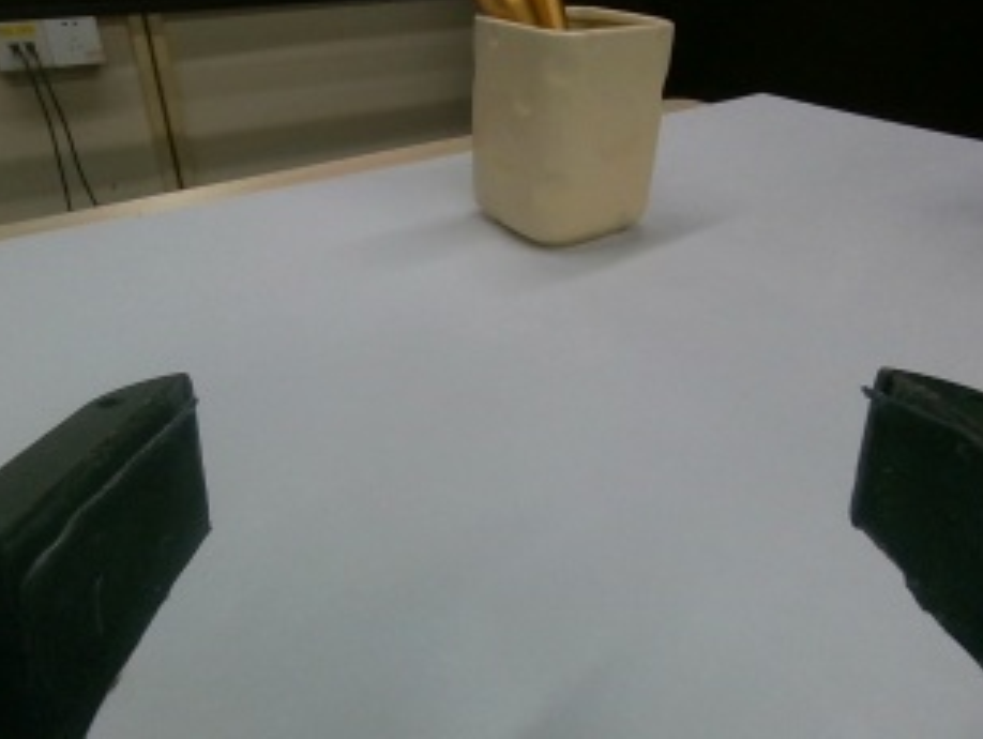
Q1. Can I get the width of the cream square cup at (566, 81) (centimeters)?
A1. 9.6 centimetres

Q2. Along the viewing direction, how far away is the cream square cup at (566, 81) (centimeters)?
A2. 32.5 centimetres

